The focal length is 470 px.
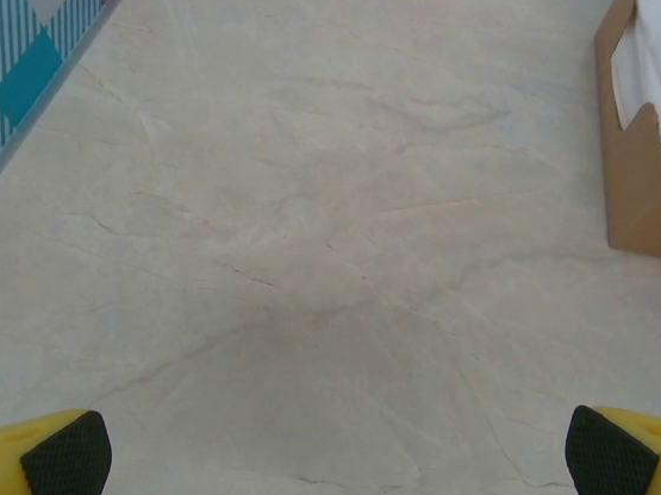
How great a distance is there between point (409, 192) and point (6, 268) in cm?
24.1

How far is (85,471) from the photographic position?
85 millimetres

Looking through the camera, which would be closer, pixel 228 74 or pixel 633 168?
pixel 633 168

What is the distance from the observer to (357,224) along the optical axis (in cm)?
27.9

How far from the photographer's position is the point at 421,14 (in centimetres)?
38.6

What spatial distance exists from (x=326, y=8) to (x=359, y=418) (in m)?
0.33

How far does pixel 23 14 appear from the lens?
1.257 feet

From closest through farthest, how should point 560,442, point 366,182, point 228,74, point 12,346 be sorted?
point 560,442, point 12,346, point 366,182, point 228,74

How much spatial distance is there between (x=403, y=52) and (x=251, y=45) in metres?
0.12

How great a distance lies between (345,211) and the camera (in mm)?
284

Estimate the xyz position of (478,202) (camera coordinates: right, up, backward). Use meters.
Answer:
(0.090, 0.027, -0.286)

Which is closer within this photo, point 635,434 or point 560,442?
point 635,434

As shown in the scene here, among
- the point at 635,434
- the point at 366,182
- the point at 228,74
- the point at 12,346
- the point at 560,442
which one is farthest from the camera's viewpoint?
the point at 228,74

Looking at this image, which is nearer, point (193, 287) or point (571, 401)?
point (571, 401)

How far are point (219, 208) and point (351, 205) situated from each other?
0.08 metres

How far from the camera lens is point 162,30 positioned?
381 mm

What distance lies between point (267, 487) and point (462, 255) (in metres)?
0.16

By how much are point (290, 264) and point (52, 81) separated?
30.1cm

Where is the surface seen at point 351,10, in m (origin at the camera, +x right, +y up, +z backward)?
(0.018, 0.198, -0.392)

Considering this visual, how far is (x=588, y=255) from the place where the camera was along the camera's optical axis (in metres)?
0.27

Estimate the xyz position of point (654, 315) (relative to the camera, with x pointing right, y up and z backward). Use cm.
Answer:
(17.3, -3.7, -24.5)

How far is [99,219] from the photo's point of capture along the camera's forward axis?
0.933 ft

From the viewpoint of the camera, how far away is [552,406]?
0.22m
